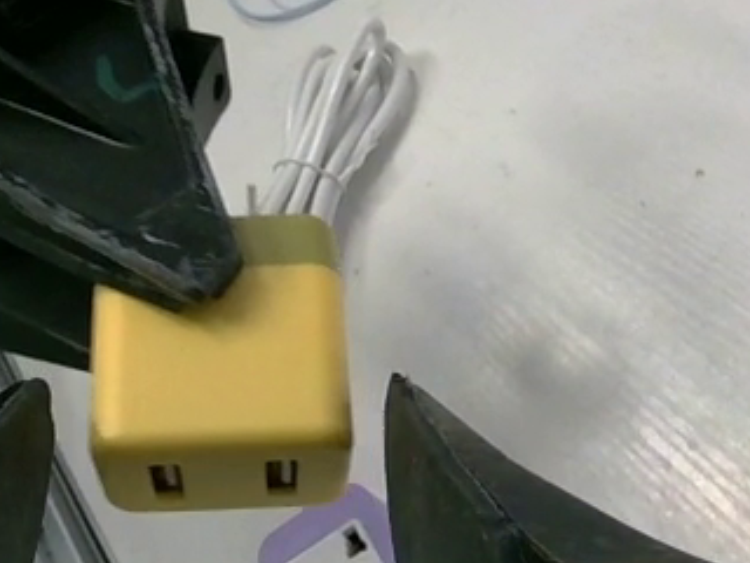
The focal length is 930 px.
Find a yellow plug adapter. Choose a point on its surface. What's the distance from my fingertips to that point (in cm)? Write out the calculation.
Where the fingertips would meet: at (212, 405), depth: about 14.9 cm
Yellow plug adapter: at (219, 399), depth: about 13.8 cm
Forward = object depth - fingertip depth = 13.8 - 14.9 = -1.1 cm
Right of the fingertips: about 0.1 cm
Down from the fingertips: about -0.2 cm
Total distance = sqrt(forward^2 + right^2 + down^2) = sqrt((-1.1)^2 + 0.1^2 + (-0.2)^2) = 1.1 cm
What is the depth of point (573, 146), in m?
0.382
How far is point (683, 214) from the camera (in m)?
0.342
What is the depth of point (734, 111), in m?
0.351
